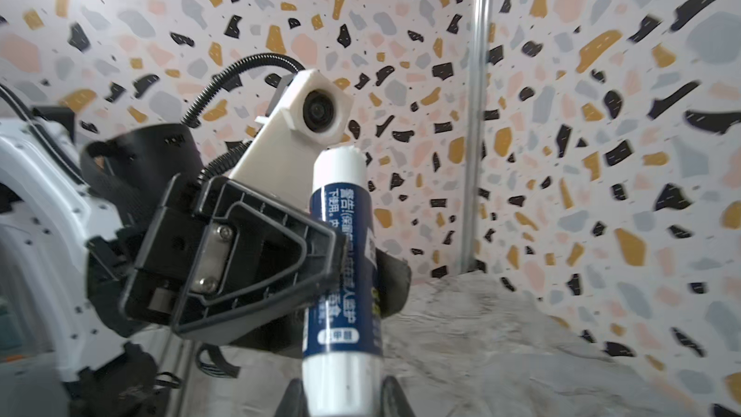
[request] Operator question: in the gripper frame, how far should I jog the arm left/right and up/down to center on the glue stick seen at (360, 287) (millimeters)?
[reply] Move 7 millimeters to the right and 24 millimeters up.
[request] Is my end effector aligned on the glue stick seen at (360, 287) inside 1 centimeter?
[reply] No.
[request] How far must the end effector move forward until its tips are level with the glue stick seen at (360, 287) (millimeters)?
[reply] 17 millimeters from the fingertips.
